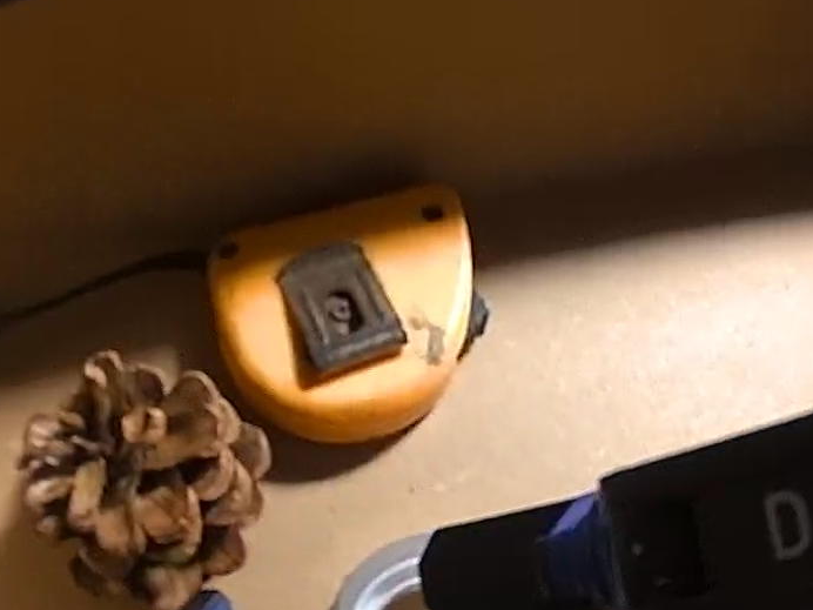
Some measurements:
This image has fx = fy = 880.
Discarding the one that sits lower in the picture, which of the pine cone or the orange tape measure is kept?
the orange tape measure

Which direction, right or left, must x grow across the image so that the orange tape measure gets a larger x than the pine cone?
right

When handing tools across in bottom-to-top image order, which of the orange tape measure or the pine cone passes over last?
the orange tape measure

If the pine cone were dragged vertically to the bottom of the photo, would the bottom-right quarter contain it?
no

